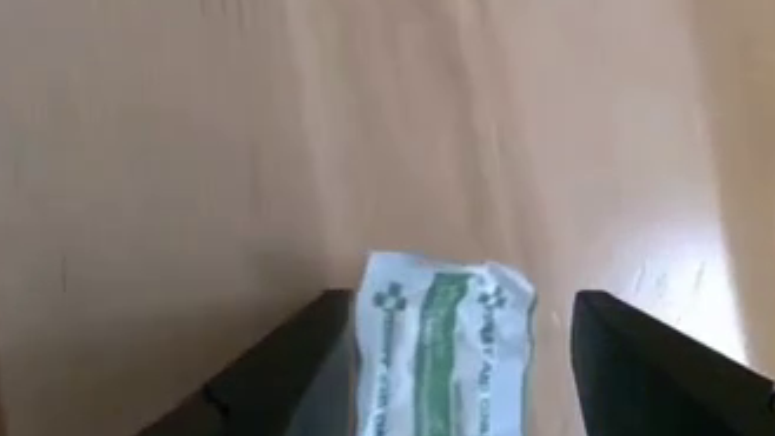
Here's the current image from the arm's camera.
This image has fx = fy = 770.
left/right shift for the green-white strip packet at (434, 413)	left 0.2 inches
